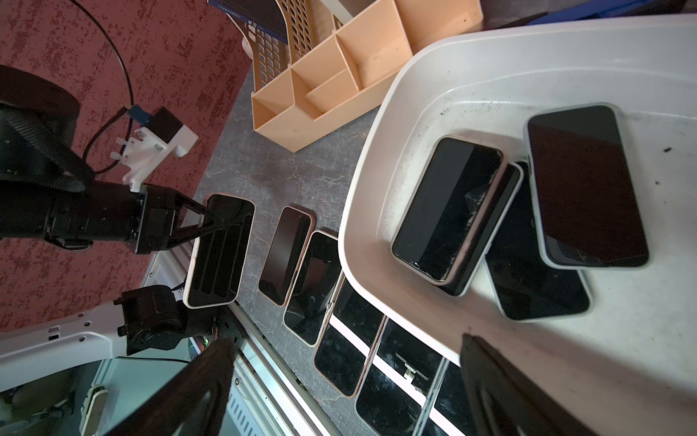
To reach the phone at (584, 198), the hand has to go right.
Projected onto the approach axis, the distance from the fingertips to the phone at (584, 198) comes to 15 centimetres.
